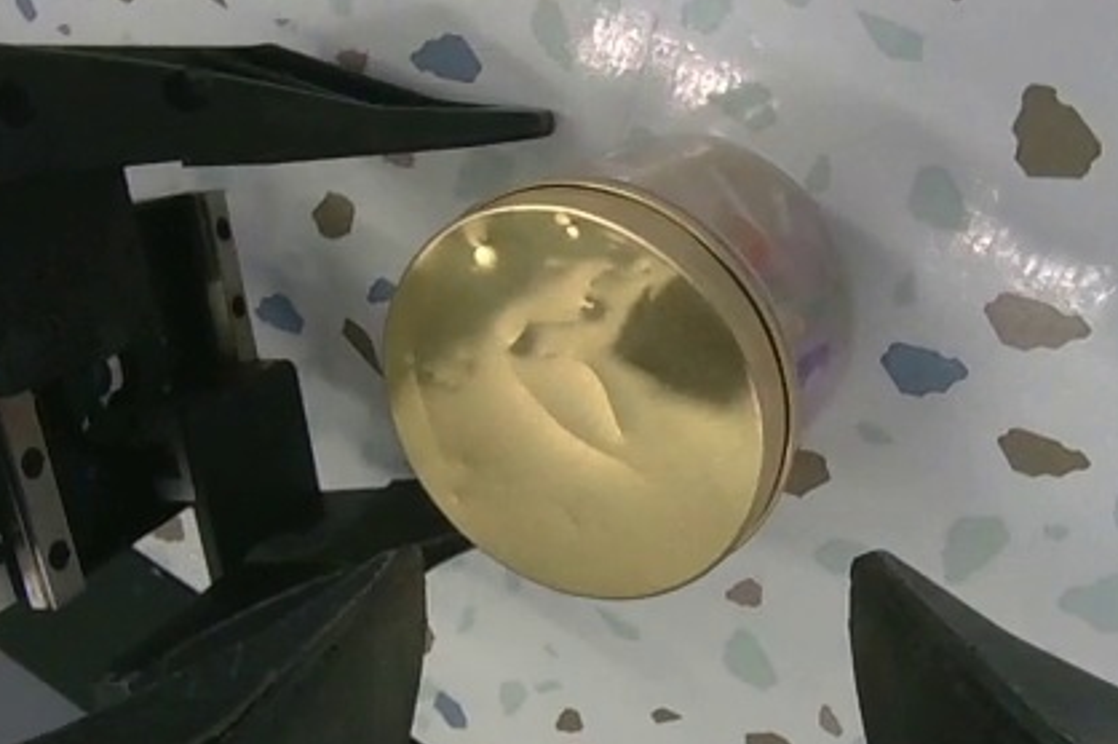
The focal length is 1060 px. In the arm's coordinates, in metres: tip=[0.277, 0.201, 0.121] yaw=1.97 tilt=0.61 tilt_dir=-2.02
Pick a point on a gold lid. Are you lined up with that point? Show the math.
Gold lid: pixel (584, 370)
Going straight down, the gripper lands at: (742, 448)
Offset right in the image ≈ -0.031 m
Offset up in the image ≈ 0.010 m
Image right, in the arm's axes = (cos(yaw), sin(yaw)) = (cos(1.97), sin(1.97)) = (-0.389, 0.921)
Image up, in the arm's axes = (-sin(yaw), cos(yaw)) = (-0.921, -0.389)
Move = offset right × image right + offset up × image up = -0.031 × (-0.389, 0.921) + 0.010 × (-0.921, -0.389) = (0.003, -0.032) m
New position = tip + move = (0.277, 0.201) + (0.003, -0.032) = (0.280, 0.169) m
Distance to move = √(0.003² + (-0.032)²) = 0.032 m
Lined up (within 0.02 m)? 0.032 ≥ 0.02, so no
